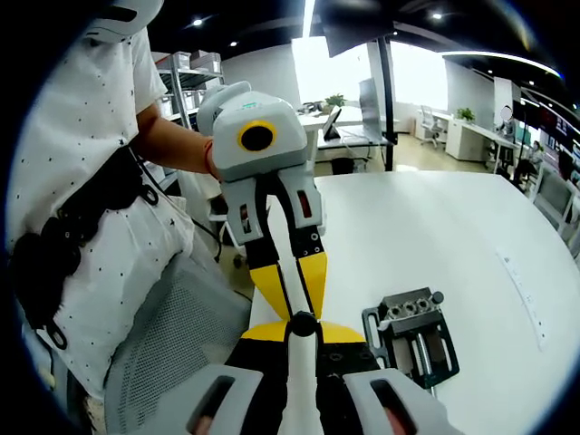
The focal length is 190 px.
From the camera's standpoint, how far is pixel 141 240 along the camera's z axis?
16.3 cm

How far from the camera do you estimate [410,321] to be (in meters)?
0.206

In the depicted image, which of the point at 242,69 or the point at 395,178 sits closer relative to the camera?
the point at 395,178

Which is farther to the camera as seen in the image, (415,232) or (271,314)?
(415,232)

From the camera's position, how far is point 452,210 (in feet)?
1.399

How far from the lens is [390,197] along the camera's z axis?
0.516 m

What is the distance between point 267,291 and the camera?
0.132 m

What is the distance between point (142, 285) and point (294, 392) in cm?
23.9

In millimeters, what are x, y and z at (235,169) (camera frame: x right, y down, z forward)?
(-50, -48, 142)

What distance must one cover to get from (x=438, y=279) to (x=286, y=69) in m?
4.523

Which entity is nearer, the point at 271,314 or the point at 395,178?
the point at 271,314

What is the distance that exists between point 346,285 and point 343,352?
26.5 cm

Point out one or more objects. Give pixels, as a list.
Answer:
- white dotted shirt [82, 135]
- grey mesh chair [172, 335]

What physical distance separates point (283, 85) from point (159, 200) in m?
4.374

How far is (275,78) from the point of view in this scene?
320.5 centimetres

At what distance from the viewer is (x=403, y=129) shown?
3644 mm

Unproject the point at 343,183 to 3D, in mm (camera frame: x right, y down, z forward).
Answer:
(149, -152, 613)

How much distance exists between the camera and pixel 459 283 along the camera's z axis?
26.6cm
